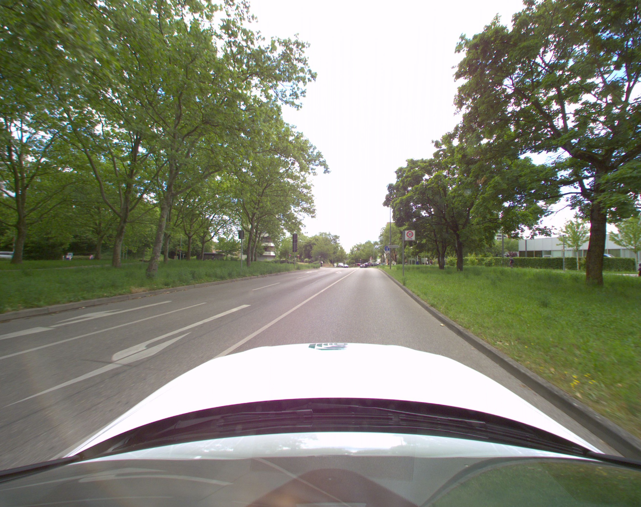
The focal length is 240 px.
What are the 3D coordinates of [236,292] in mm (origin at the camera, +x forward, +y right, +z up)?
(9826, -3632, -1647)

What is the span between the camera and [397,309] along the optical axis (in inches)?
266

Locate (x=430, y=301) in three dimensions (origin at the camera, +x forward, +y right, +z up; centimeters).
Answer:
(675, 298, -138)

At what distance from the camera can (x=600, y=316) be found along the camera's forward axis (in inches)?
196

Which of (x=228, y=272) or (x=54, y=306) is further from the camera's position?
(x=228, y=272)

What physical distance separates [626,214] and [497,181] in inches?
127

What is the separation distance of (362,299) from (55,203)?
115 feet

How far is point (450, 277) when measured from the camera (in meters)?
12.8

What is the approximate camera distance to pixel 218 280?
13138mm

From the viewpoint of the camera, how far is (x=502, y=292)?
26.0ft

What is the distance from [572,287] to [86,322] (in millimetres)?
14563

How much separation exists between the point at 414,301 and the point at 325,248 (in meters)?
61.0

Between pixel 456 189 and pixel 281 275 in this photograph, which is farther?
pixel 281 275

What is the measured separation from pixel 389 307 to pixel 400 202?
11895 millimetres

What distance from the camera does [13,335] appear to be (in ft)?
14.9

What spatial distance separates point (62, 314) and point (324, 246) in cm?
6018

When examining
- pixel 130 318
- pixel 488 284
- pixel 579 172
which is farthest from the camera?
pixel 579 172

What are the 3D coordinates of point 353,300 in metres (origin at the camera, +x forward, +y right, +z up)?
(8.00, 0.96, -1.61)

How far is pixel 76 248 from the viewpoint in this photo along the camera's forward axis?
49958 millimetres

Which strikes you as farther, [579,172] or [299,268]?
[299,268]

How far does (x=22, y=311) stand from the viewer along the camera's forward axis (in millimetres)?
5817

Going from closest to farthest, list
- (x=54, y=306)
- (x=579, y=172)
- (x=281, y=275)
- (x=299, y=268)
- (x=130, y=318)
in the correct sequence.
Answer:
(x=130, y=318)
(x=54, y=306)
(x=579, y=172)
(x=281, y=275)
(x=299, y=268)

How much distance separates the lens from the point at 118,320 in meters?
5.63
